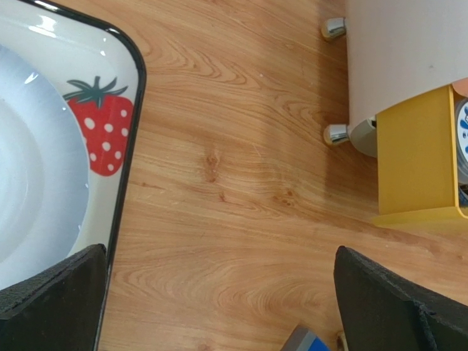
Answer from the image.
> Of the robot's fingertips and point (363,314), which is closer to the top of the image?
The robot's fingertips are nearer the top of the image than point (363,314).
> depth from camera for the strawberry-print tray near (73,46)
Depth: 34.0 cm.
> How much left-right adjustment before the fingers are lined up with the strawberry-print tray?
12.7 cm to the left or so.
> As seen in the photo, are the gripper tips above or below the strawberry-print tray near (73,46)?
The gripper tips appear below the strawberry-print tray near (73,46) in the photo.
